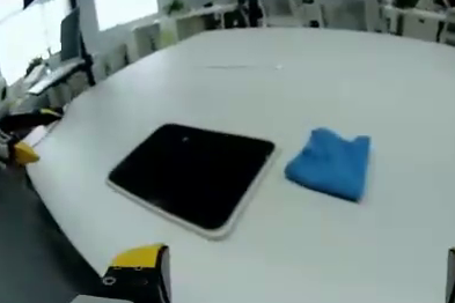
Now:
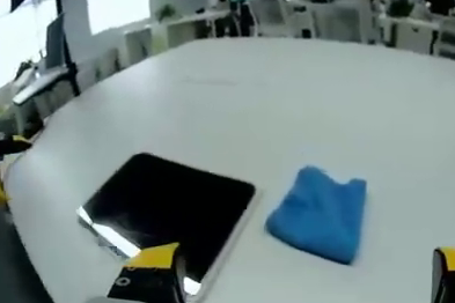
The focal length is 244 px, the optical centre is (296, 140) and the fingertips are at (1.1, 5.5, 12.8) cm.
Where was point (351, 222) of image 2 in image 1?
[357, 169]
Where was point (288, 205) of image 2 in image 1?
[303, 156]
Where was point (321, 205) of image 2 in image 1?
[331, 156]
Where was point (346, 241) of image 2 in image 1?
[353, 183]
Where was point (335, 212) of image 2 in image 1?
[343, 161]
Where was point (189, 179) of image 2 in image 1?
[214, 142]
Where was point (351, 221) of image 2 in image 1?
[357, 168]
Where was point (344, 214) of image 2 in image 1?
[351, 163]
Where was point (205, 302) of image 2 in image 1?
[231, 235]
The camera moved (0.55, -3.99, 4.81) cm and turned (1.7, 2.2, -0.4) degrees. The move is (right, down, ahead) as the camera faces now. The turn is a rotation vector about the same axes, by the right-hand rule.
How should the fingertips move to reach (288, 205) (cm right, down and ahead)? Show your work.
Match in image 1: (303, 156)
Lens distortion: small
With the camera's turn undone = (303, 156) rotated by (-1.7, -2.2, 0.4) degrees = (293, 163)
Disparity in y = 163 - 205 = -42 px
Pixels from centre = 163 - 140 = 23 px
Depth = (focal length * move down - pixels from centre * move ahead) / disparity = (244 * (-3.99) - 23 * 4.81) / (-42) = (-973.56 - 110.63) / (-42) = -1084.19 / (-42) = 25.8 cm
Right of the camera: about -0.8 cm
Down from the camera: about 7.0 cm
From the fingertips = (right, down, depth) - fingertips = (-0.8, 7.0, 25.8) - (1.1, 5.5, 12.8) = (-1.9, 1.5, 13.0) cm
Between the fingers? no
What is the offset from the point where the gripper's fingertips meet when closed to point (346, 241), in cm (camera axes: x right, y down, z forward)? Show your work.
Match in image 1: (353, 183)
Lens distortion: too large to triangulate
Depth by eye: about 21.0 cm
Right of the camera: about 4.7 cm
Down from the camera: about 9.3 cm
From the fingertips = (right, down, depth) - fingertips = (4.7, 9.3, 21.0) - (1.1, 5.5, 12.8) = (3.6, 3.8, 8.2) cm
Between the fingers? no
